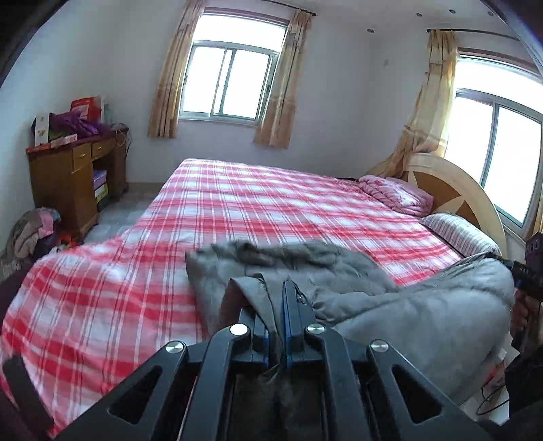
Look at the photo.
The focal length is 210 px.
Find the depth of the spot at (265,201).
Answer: That's 37.4 inches.
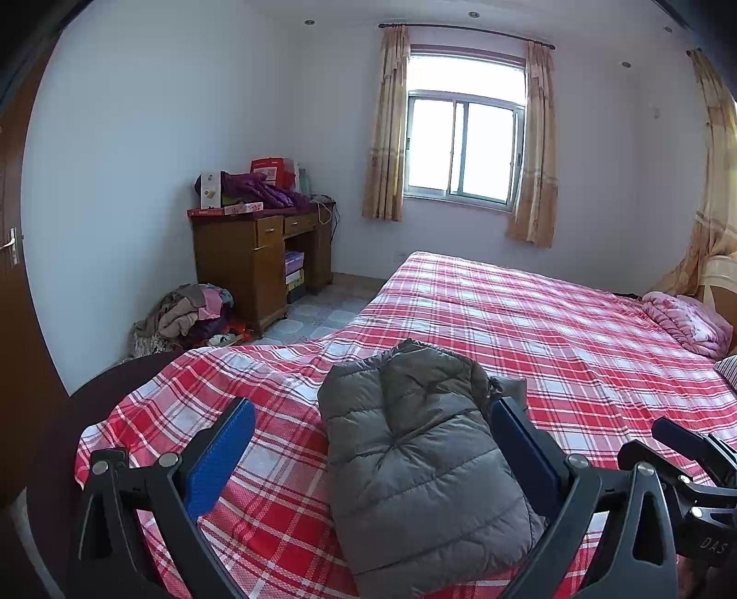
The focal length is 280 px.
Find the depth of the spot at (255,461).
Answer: That's 12.3 inches.
